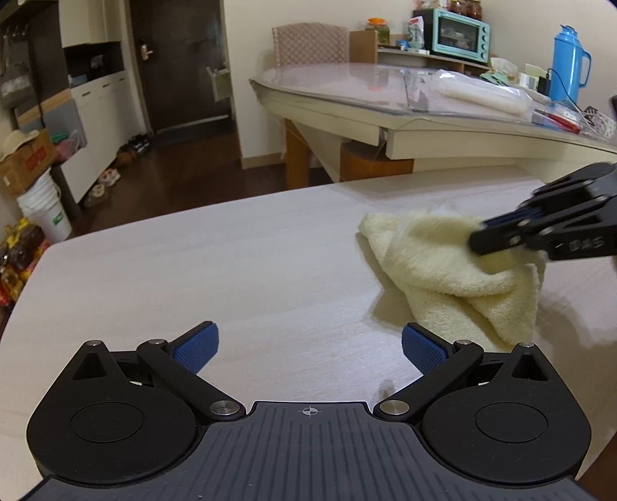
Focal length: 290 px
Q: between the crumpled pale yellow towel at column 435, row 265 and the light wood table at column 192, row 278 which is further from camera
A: The light wood table.
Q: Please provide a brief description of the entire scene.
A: A black gripper with blue pads is positioned over a pale tabletop, on which a pale yellow cloth lies in a heap beside a second black mechanical device. Behind it stands another table with a shiny covering, along with a teal oven and a blue jug. A dark door, white cabinets and a cardboard box are visible towards the left of the room.
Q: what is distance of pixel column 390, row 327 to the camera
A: 0.19 m.
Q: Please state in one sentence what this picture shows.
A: The picture shows a crumpled pale yellow towel on a light-coloured table, with a black gripper in the foreground and another black mechanical device reaching in from the right.
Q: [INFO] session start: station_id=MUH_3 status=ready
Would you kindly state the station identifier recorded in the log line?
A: The recorded station identifier is MUH_3.
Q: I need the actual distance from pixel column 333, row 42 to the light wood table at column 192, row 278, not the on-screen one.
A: 1.62 m.
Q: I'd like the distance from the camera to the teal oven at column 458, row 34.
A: 1.17 m.
